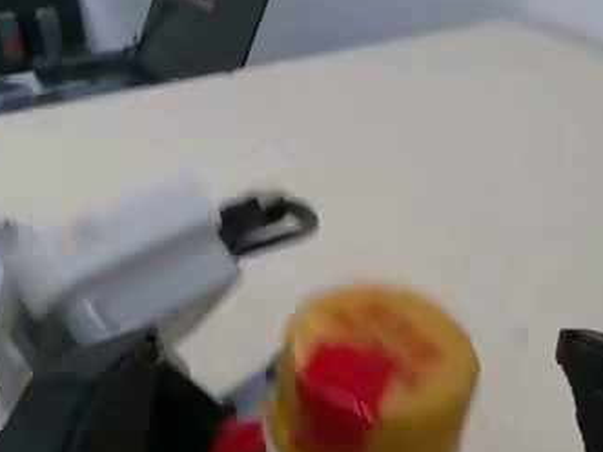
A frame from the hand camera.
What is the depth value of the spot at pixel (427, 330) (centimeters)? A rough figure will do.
10 cm.
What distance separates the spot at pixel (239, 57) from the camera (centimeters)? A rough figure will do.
93 cm.
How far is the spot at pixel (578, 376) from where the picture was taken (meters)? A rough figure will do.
0.10 m.
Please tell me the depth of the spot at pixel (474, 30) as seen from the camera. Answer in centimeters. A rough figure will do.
87 cm.
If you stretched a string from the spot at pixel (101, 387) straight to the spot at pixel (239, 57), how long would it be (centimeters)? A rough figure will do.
88 cm.
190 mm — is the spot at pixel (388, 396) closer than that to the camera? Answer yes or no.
Yes.
